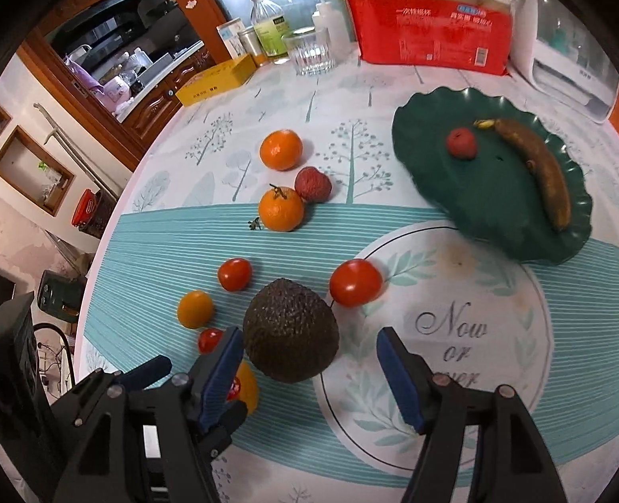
Compute the depth of point column 327, row 105 in camera coordinates. I need it in inches. Round it.
Answer:
12 in
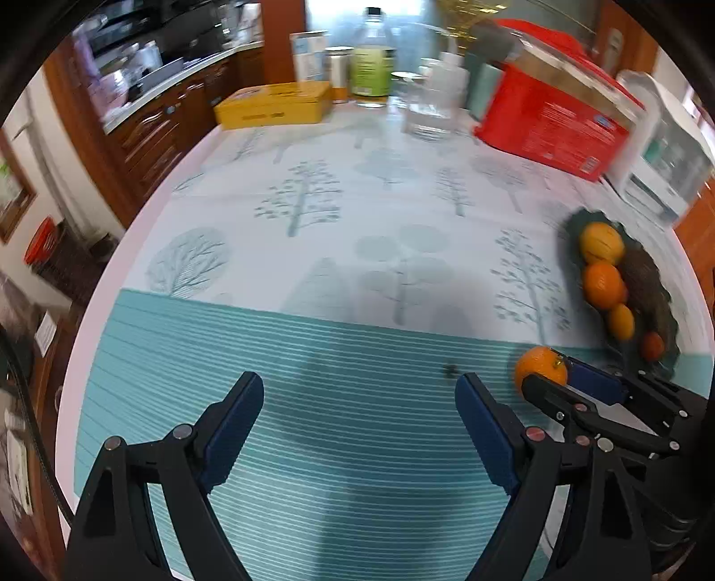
Compute the depth of point column 472, row 172 in camera coordinates. I need it in inches. Round it.
Answer:
12 in
